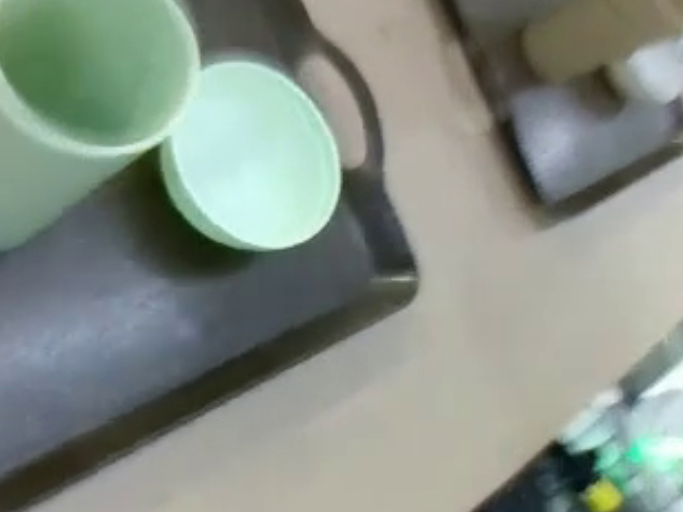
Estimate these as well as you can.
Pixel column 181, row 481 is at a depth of 43.7 centimeters.
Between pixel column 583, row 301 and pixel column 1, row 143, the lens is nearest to pixel column 1, row 143.
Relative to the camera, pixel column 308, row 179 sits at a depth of 49.2 centimeters.
